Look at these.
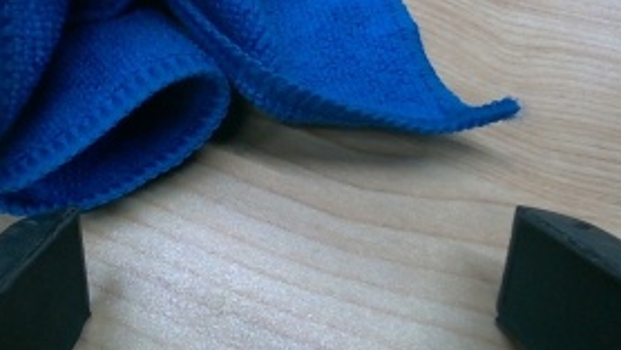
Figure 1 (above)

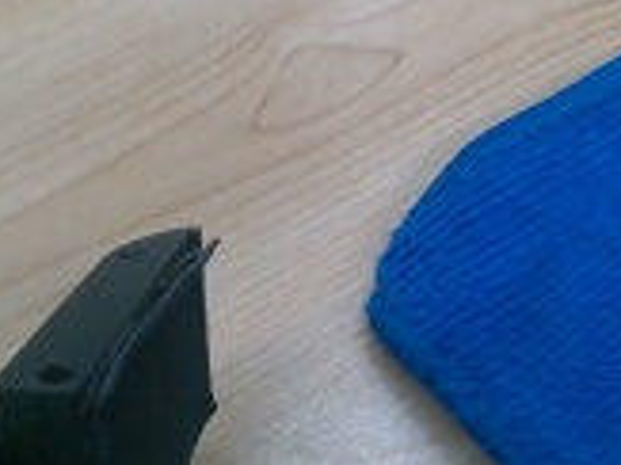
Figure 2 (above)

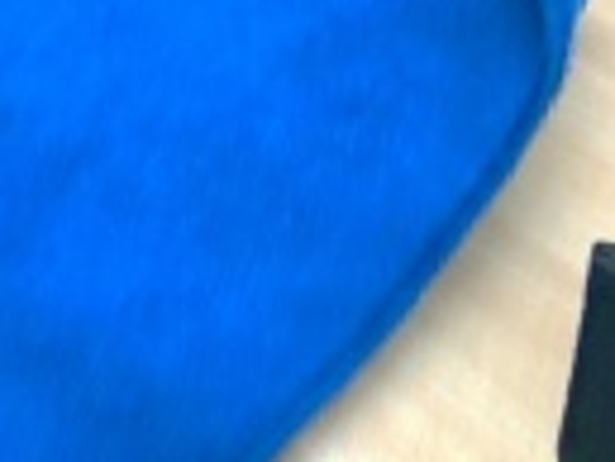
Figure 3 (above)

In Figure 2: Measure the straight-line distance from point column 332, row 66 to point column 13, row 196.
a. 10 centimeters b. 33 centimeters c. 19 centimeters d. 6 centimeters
d.
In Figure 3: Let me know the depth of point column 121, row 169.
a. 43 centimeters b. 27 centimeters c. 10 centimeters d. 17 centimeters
d.
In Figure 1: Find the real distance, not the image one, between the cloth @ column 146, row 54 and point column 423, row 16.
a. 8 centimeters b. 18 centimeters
a.
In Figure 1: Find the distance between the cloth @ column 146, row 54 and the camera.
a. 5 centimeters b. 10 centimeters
b.
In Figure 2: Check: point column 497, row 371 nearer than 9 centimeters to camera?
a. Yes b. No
b.
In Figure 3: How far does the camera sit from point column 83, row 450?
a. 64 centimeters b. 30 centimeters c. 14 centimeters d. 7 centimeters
c.
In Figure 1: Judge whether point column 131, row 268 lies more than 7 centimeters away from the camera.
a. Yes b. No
a.
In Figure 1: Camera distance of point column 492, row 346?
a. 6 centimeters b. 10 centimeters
b.
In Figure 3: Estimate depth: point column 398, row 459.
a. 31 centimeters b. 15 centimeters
b.
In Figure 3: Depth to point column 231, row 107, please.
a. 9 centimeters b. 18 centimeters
b.
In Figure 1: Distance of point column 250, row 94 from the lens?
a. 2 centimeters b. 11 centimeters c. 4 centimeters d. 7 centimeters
b.
